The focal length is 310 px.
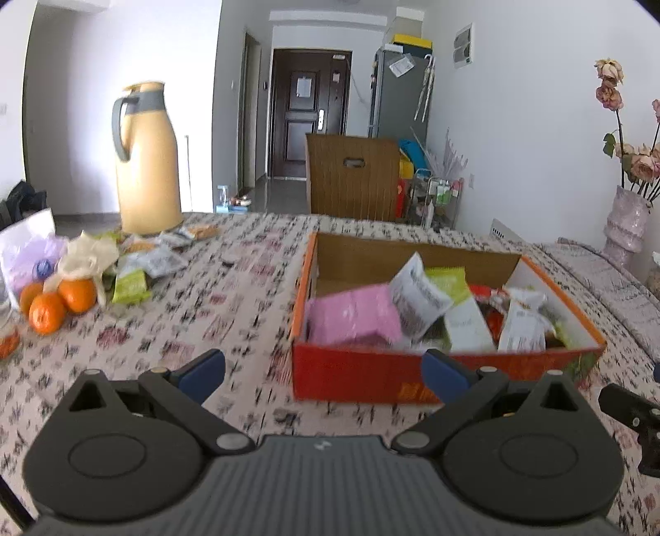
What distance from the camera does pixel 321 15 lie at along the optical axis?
3.179m

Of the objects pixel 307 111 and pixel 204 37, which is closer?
pixel 204 37

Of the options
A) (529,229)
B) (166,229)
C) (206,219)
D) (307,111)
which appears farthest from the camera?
(307,111)

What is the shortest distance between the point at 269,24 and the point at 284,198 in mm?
2780

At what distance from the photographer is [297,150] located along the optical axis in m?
4.406

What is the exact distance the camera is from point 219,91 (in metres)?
2.315

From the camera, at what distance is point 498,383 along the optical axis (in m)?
0.081

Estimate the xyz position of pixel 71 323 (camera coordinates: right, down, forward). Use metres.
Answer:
(-0.318, 0.060, 0.287)

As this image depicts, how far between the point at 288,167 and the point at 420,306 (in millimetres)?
4582

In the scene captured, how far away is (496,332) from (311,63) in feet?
15.594

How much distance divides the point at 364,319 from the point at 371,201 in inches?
39.68

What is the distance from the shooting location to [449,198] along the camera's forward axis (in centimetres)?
185.8

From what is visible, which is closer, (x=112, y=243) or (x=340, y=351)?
(x=340, y=351)

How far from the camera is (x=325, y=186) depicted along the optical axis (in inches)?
44.72

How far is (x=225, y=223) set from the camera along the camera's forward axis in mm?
620

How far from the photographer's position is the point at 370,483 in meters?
0.047

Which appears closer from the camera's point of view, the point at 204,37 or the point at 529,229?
the point at 529,229

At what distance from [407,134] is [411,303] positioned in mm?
2910

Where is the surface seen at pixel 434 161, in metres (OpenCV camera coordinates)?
(0.929, -0.974, 2.366)

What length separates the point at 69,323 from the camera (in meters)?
0.288

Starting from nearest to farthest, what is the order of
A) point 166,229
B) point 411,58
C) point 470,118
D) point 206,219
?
point 166,229 → point 206,219 → point 470,118 → point 411,58

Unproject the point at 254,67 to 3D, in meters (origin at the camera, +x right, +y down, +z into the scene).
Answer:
(-0.901, -2.682, 3.239)

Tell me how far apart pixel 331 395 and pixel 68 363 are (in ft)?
0.916
